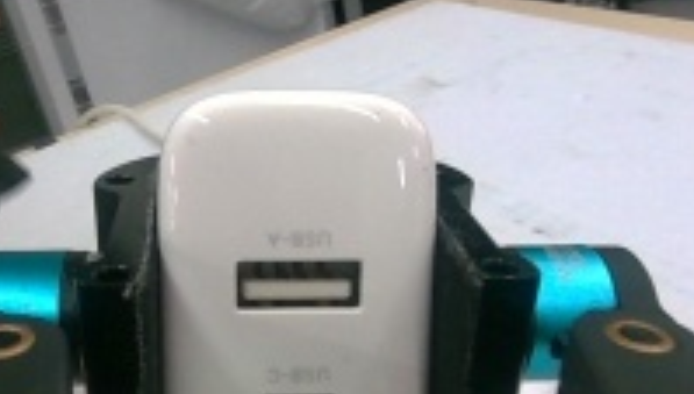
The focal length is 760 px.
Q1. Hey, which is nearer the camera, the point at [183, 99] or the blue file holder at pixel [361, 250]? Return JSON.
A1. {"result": null}

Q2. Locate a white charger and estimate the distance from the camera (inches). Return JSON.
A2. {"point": [298, 315], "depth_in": 3.7}

